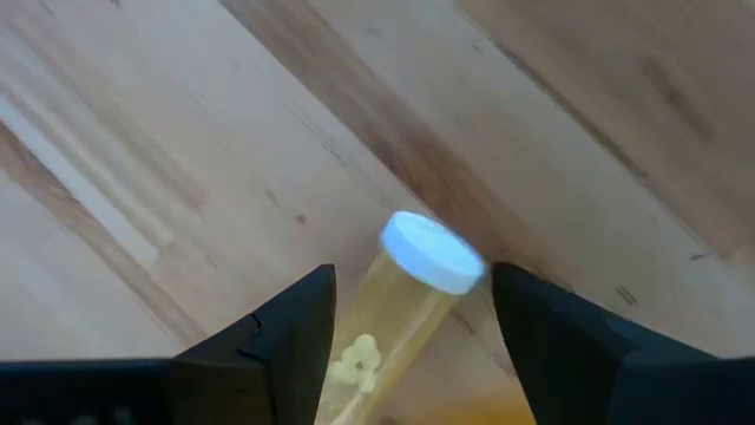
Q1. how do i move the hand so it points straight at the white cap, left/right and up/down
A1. 0 millimetres right and 12 millimetres up

